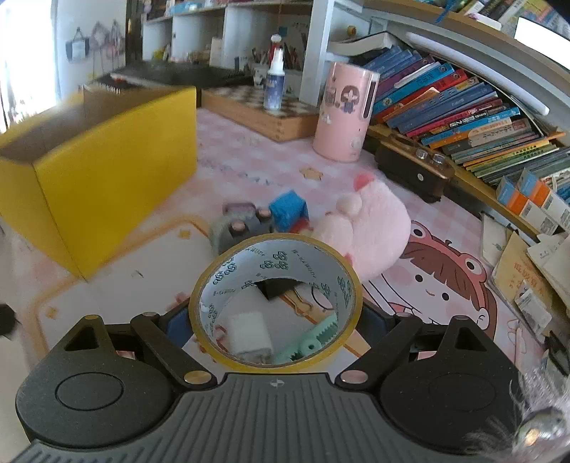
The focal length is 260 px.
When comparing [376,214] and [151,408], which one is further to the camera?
[376,214]

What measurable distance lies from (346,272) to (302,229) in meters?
0.147

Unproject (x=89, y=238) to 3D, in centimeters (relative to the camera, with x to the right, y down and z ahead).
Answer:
(-15.5, 0.2, 18.3)

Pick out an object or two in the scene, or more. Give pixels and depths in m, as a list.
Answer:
- spray bottle (274, 81): 0.407 m
- blue cube (288, 210): 0.260 m
- grey toy (239, 228): 0.204 m
- pink cylinder (343, 114): 0.360 m
- pink plush (367, 232): 0.194 m
- white block (249, 334): 0.161 m

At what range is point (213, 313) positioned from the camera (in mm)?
132

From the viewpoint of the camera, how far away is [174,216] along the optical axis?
0.879ft

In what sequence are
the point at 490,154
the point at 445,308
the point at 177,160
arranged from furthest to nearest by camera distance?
the point at 490,154 > the point at 177,160 > the point at 445,308

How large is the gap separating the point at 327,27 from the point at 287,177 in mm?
350

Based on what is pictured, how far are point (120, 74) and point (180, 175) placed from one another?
3.296ft

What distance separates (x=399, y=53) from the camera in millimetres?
401

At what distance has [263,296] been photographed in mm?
210

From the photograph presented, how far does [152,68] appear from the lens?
32.85 inches

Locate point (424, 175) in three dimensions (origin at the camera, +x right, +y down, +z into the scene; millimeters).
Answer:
(224, -93, 349)

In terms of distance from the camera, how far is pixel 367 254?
190 millimetres

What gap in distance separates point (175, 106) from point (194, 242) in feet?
0.475

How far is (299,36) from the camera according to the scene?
718 millimetres

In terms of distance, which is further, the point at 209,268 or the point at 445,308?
the point at 445,308

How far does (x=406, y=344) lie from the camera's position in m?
0.068
